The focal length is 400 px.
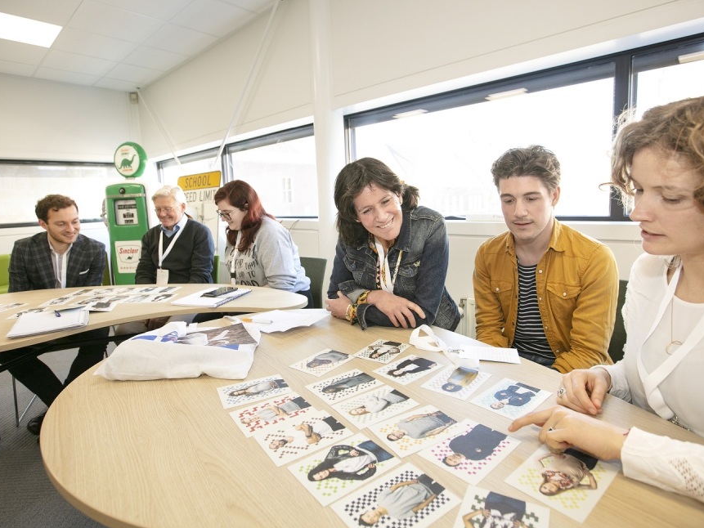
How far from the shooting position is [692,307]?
821 millimetres

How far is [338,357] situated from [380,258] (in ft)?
1.83

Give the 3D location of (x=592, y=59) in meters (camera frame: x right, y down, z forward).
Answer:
(1.41, -1.20, 2.30)

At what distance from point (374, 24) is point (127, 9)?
2.35 m

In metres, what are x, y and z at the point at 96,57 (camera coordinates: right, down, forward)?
(-3.00, -2.43, 4.79)

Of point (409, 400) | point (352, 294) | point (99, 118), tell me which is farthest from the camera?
point (99, 118)

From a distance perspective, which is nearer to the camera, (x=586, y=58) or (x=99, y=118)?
(x=586, y=58)

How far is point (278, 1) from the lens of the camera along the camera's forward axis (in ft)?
12.0

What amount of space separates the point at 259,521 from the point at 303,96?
368 cm

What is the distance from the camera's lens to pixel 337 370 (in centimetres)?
116

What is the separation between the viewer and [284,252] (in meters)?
2.67

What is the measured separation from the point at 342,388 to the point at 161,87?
20.0ft

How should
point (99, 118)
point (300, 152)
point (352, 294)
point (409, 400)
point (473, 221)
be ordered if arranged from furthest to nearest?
point (99, 118)
point (300, 152)
point (473, 221)
point (352, 294)
point (409, 400)

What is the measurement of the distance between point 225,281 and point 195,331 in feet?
11.8

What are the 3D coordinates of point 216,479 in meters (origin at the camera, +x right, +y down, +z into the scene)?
(-0.25, 0.39, 0.73)

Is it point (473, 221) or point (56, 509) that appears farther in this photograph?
point (473, 221)

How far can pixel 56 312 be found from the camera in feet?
6.58

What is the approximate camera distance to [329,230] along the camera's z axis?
3.62 meters

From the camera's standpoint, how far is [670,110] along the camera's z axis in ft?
2.56

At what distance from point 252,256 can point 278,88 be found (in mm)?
2078

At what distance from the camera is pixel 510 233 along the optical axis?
1611mm

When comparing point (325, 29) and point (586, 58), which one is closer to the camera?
point (586, 58)

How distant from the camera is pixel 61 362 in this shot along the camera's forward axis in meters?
3.50
